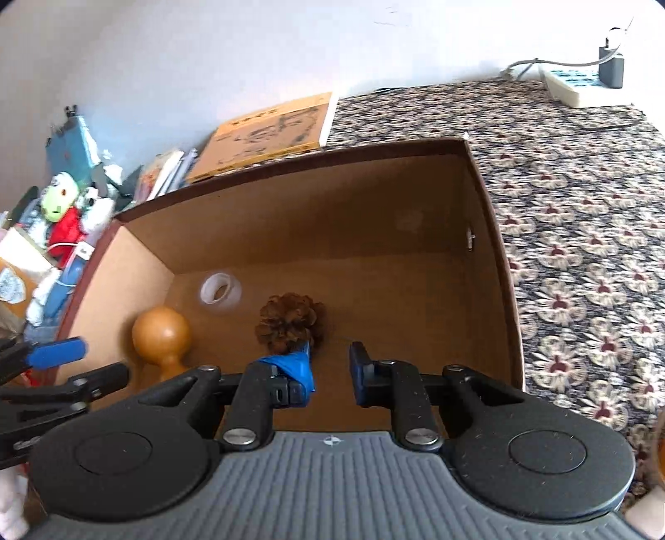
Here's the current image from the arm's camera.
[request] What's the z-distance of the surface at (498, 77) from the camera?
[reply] 15.5 inches.
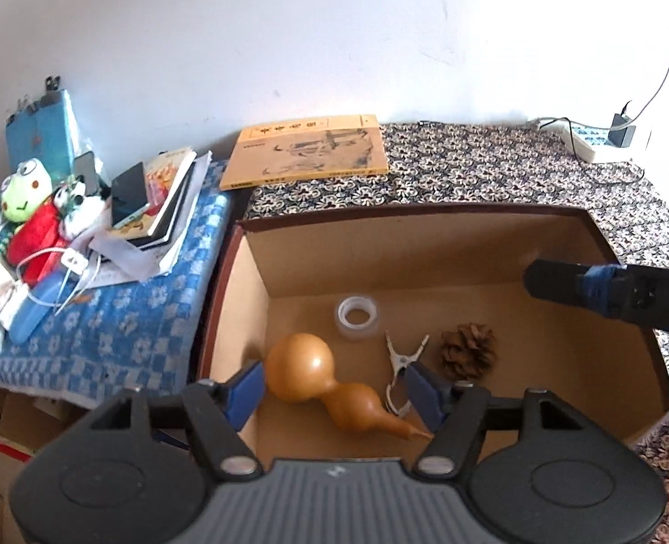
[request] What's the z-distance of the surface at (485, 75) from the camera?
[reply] 18.7 inches.
